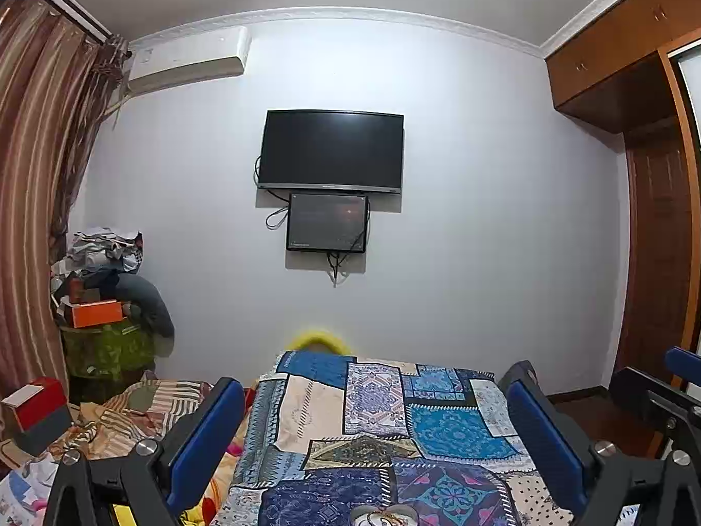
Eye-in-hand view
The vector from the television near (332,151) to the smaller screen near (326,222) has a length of 36.7 cm.
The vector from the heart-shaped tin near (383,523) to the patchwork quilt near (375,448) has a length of 23.7 cm.
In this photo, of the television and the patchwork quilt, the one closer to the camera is the patchwork quilt.
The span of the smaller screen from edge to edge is 38.6 cm.
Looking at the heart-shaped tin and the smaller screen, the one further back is the smaller screen.
